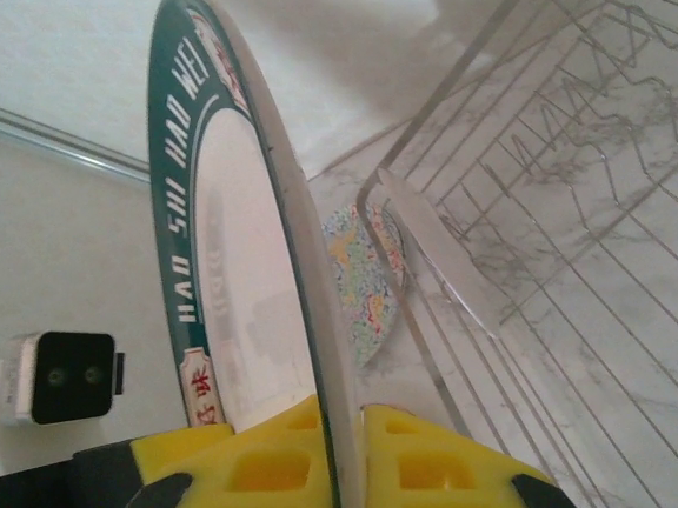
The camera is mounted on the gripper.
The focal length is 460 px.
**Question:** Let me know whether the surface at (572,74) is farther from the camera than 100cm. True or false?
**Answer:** false

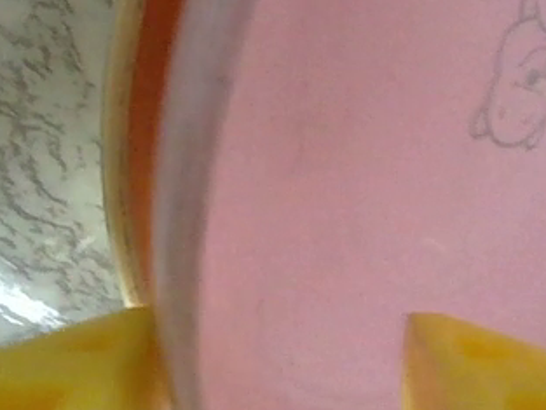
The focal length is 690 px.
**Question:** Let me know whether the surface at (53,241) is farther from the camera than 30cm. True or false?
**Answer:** false

